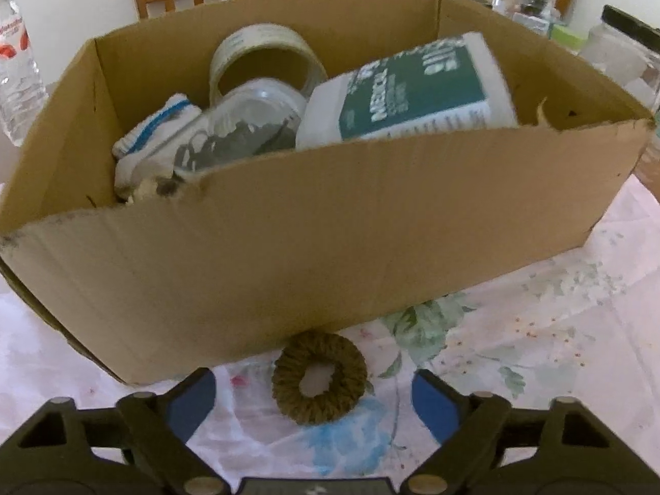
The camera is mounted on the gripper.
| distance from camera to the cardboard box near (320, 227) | 4.3 inches. |
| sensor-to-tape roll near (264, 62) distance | 9.1 inches. |
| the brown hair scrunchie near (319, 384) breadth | 1.6 inches. |
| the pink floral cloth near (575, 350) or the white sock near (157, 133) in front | The pink floral cloth. |
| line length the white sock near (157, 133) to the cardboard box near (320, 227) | 6.5 inches. |
